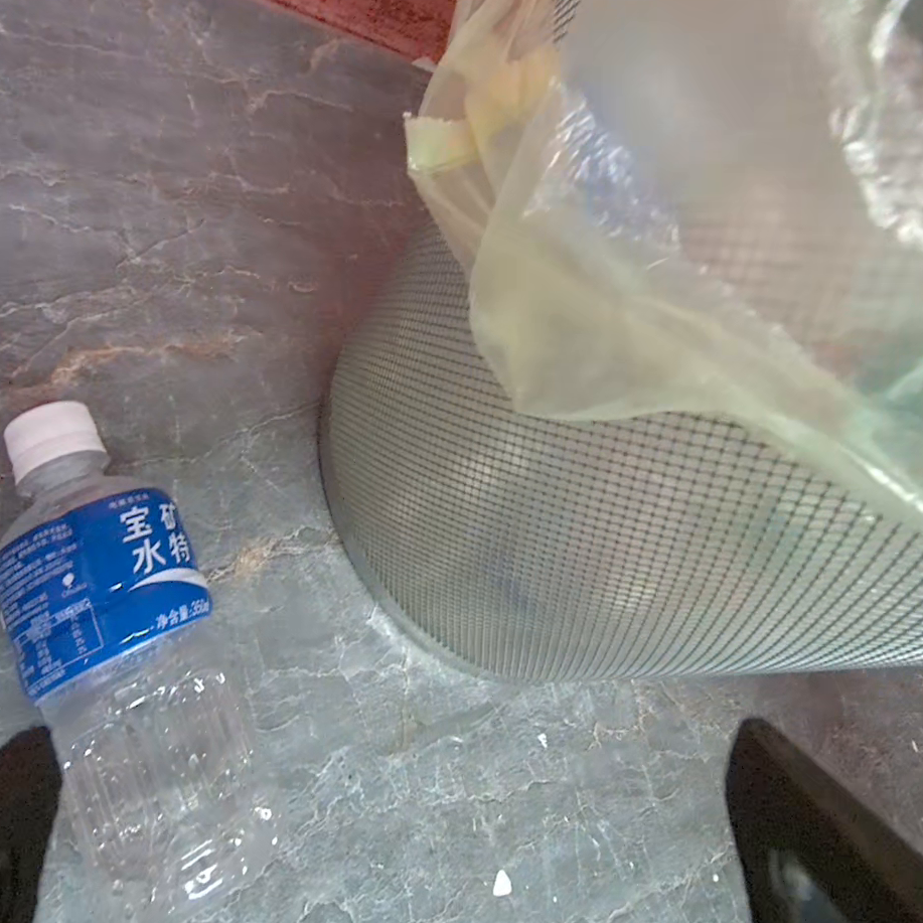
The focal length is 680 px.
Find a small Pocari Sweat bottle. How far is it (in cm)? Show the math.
Location: (128, 670)
Opposite edges: (45, 404), (201, 910)
Size in the image = sqrt((201 - 45)^2 + (910 - 404)^2) = 530 px
Real size: about 18.0 cm
Distance = focal length * real size / size in the image = 680 * 18.0 / 530 = 23.1 cm
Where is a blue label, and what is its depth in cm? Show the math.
Location: (101, 583)
Opposite edges: (60, 518), (126, 651)
Size in the image = sqrt((126 - 60)^2 + (651 - 518)^2) = 148 px
Real size: about 4.5 cm
Distance = focal length * real size / size in the image = 680 * 4.5 / 148 = 20.7 cm
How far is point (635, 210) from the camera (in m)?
0.122
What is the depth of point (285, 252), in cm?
38.0
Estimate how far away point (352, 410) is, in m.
0.301
